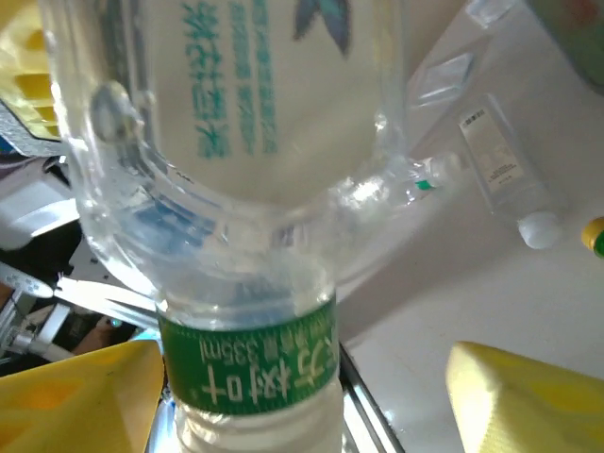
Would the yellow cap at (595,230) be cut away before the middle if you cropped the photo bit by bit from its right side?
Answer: yes
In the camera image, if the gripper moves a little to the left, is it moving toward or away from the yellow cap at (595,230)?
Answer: away from
